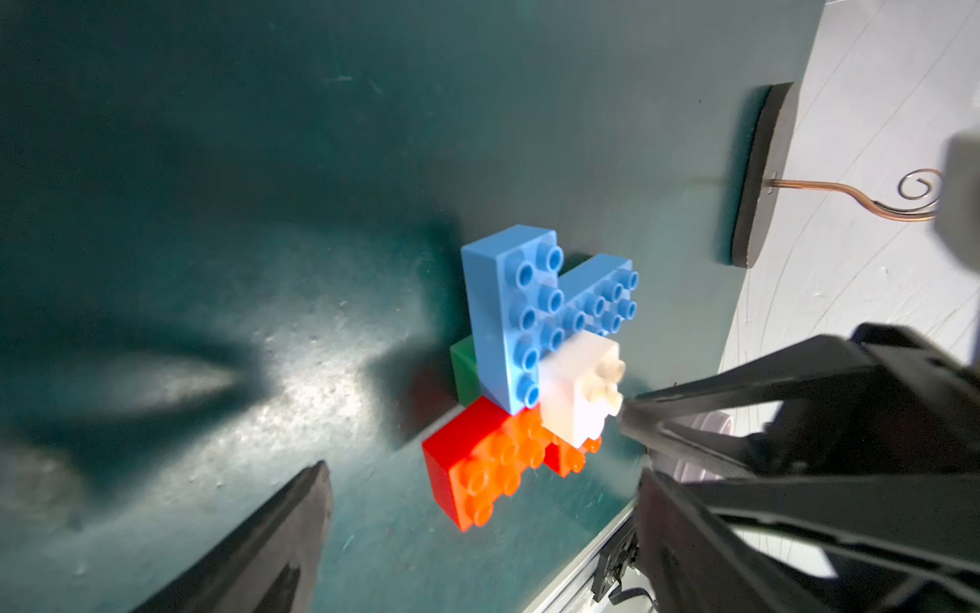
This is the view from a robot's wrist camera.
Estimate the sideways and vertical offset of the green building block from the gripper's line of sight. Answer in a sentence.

To point right at the green building block, I need to shift 1.1 centimetres left and 0.1 centimetres up.

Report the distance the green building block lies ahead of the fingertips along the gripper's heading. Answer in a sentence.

To be level with the green building block, the gripper must still advance 6.1 centimetres.

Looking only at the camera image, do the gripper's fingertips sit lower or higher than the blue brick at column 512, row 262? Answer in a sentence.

In the camera image, the gripper's fingertips appear lower than the blue brick at column 512, row 262.

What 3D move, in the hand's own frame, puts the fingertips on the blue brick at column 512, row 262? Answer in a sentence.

For the tool tip to get to the blue brick at column 512, row 262, move it 0.8 centimetres right, 4.9 centimetres up and 3.9 centimetres forward.

